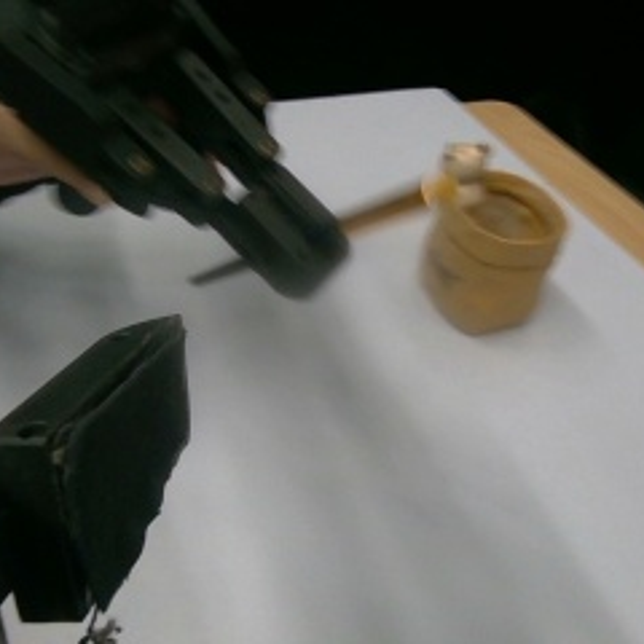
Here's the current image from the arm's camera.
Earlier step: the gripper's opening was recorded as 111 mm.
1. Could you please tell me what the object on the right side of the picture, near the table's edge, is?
A tan, sack-shaped container
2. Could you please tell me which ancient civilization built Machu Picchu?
The Inca
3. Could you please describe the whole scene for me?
Black gripper parts come in from the left over a table with a white surface and a wooden edge. A tan, sack-shaped container with a small figure on its rim stands toward the right, and a brown stick with a dark end is near the upper gripper part. The background is dark and the picture is somewhat blurry.
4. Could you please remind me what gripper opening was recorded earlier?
The recorded gripper opening was 111 mm.
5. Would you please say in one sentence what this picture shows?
It shows a black gripper above a white tabletop with a brown stick and a tan container on or near it.
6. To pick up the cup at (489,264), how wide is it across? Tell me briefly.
7.3 centimeters, roughly.
